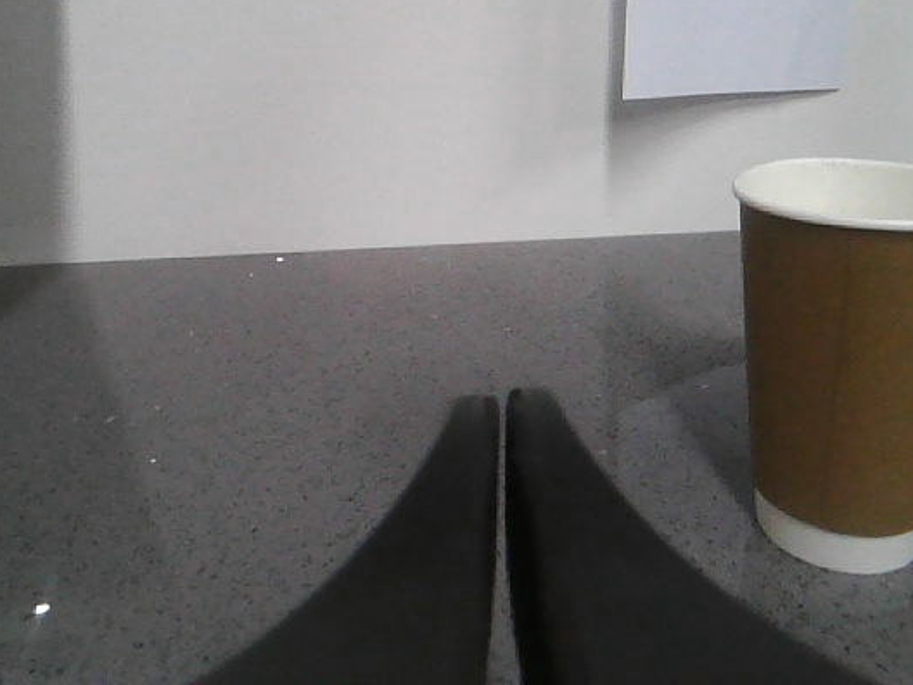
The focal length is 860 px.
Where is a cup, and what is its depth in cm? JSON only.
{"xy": [870, 256], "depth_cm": 25.2}
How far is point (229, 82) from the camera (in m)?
0.645
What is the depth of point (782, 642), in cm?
6.4
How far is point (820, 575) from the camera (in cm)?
29.8
